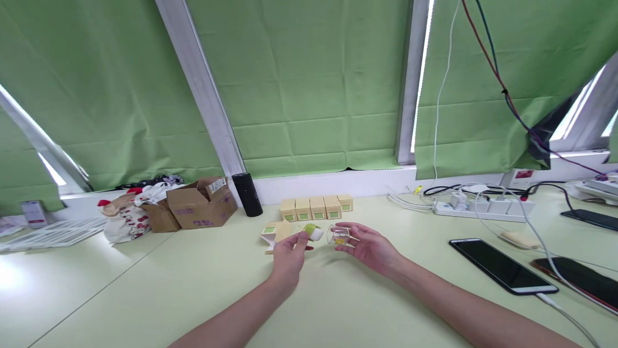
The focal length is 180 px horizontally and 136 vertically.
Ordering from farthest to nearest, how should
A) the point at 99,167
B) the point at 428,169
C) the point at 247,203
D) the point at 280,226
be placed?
the point at 99,167
the point at 428,169
the point at 247,203
the point at 280,226

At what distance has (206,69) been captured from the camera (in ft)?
2.15

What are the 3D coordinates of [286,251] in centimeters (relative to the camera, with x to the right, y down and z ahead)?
(-4.5, 20.5, 34.6)

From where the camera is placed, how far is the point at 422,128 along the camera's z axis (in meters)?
0.72

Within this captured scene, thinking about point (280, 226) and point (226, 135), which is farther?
point (226, 135)

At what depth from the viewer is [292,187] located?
0.78 m

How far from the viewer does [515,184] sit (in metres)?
0.76

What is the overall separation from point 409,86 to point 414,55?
0.11m

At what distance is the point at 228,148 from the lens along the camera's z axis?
2.485 feet

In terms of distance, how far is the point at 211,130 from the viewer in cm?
73.3

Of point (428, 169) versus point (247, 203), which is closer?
point (247, 203)

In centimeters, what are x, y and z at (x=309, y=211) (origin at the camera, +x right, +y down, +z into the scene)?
(0.1, 17.2, 60.8)

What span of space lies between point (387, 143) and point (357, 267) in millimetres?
678

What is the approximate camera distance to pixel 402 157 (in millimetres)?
805

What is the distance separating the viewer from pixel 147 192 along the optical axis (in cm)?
65.7

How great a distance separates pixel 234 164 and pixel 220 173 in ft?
0.35

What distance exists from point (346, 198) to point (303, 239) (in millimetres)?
338

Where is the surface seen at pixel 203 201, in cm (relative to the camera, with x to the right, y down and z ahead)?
(-35.4, 12.6, 59.7)

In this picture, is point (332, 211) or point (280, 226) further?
point (332, 211)

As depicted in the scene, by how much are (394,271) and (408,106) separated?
0.74 metres

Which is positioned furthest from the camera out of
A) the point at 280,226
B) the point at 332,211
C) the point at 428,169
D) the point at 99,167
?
the point at 99,167

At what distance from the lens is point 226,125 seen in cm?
73.3

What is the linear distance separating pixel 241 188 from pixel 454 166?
0.87 m
